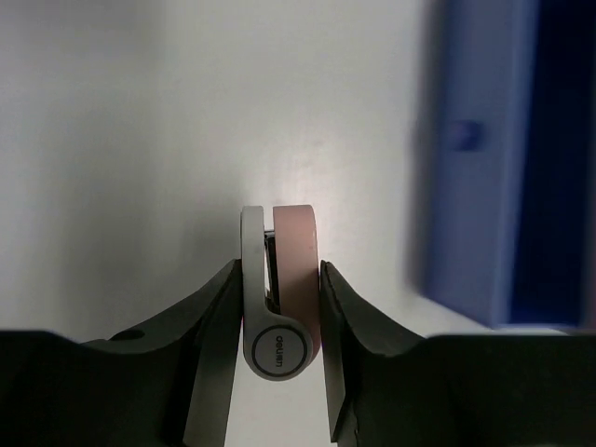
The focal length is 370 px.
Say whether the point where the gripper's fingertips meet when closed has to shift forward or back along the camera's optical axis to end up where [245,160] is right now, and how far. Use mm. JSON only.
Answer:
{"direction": "forward", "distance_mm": 89}

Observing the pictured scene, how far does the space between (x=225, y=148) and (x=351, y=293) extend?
6.28 inches

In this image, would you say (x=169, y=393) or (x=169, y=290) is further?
(x=169, y=290)

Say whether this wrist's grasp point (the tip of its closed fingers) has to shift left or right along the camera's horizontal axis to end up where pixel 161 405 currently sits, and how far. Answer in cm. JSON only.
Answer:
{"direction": "left", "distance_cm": 1.7}

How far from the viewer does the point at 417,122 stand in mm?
261

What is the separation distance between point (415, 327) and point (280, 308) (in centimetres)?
16.8

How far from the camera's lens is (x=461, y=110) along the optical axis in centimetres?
24.1

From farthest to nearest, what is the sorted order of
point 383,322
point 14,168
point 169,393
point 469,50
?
point 469,50 > point 14,168 > point 383,322 > point 169,393

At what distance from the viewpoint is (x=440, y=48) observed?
0.262m

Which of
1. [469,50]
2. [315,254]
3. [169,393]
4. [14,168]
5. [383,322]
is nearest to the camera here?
[169,393]

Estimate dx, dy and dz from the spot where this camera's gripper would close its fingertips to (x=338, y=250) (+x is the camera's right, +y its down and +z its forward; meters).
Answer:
(0.034, -0.002, 0.105)

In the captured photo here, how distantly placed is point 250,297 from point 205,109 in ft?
0.487

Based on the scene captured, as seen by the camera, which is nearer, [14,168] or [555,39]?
[14,168]

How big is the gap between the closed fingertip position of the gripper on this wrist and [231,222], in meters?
0.099

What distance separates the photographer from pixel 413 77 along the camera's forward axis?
259mm

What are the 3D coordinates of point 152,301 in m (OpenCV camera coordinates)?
(-0.093, 0.046, 0.231)

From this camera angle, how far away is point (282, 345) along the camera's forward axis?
0.446ft

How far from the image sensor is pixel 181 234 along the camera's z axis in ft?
0.764

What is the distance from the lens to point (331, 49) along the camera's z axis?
0.246 meters

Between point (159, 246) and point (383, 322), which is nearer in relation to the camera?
point (383, 322)

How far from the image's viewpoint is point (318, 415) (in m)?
0.257

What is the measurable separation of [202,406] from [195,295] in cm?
3.1

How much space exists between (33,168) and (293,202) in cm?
15.8

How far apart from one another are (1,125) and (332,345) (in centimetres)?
23.2

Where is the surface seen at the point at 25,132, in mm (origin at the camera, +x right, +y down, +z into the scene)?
(-161, -57, 212)

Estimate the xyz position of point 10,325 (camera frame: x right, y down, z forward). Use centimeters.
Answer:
(-17.2, 5.8, 21.6)

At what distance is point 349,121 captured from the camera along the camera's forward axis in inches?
9.88
